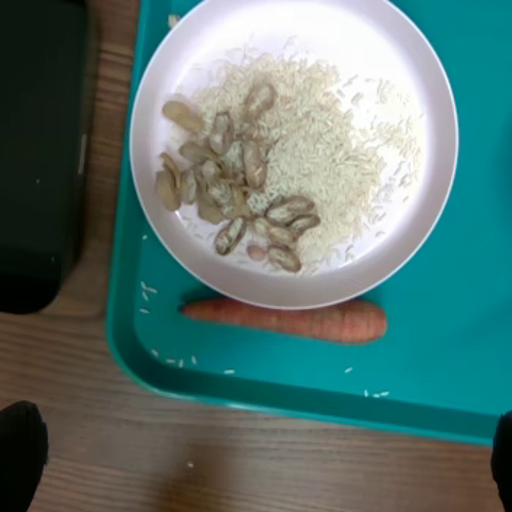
am I lined up on the carrot @ (348, 324) to within 50 millimeters
(yes/no) No
For alignment with the white bowl @ (354, 34), how should the TCP move across and up or down in its own frame? Right: 48 millimeters, up: 71 millimeters
